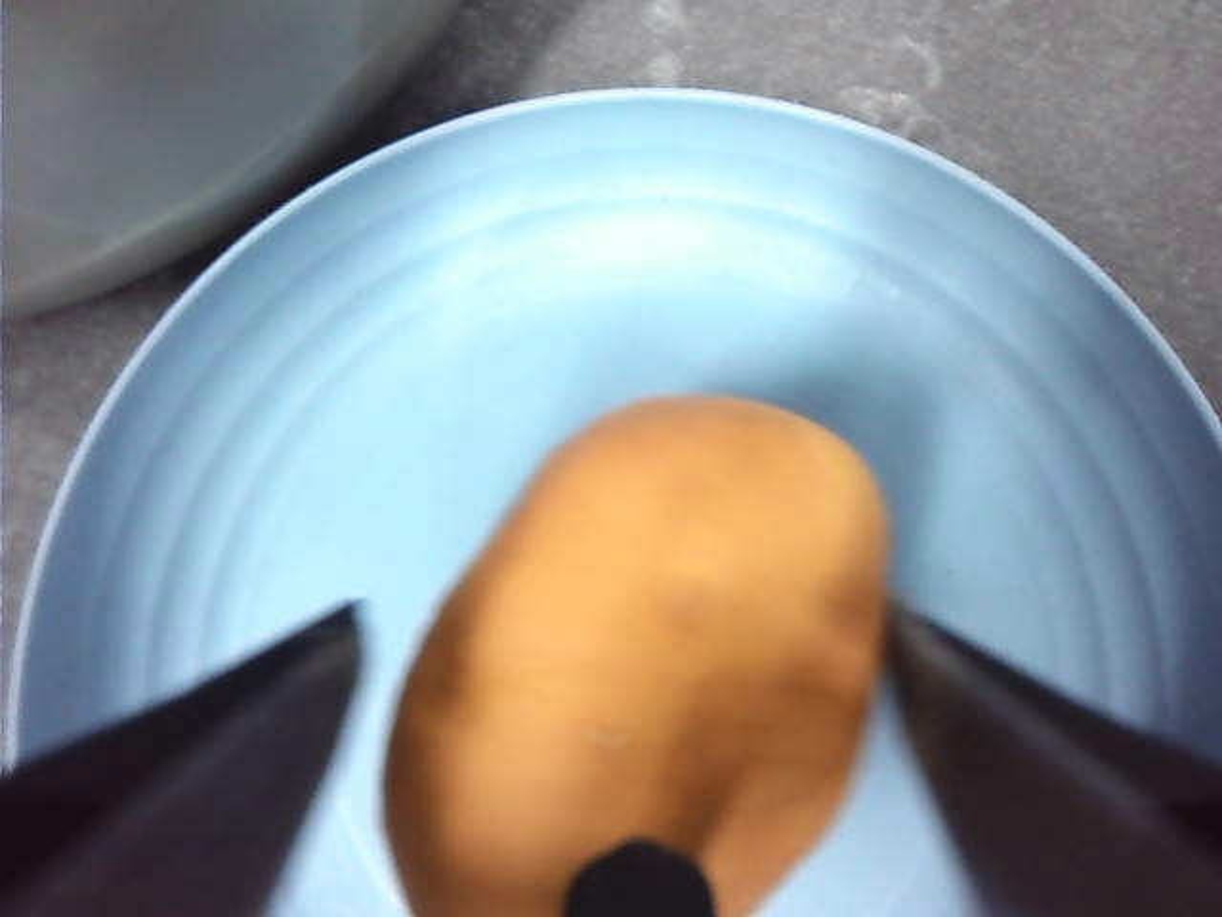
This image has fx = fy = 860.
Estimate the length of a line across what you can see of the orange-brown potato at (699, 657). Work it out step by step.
Real span ~ 6.1 cm
Opposite edges: (417, 657), (883, 657)
Apparent span = 883 - 417 = 466 px
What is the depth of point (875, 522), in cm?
11.3
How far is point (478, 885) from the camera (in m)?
0.101
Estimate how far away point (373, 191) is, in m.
0.156
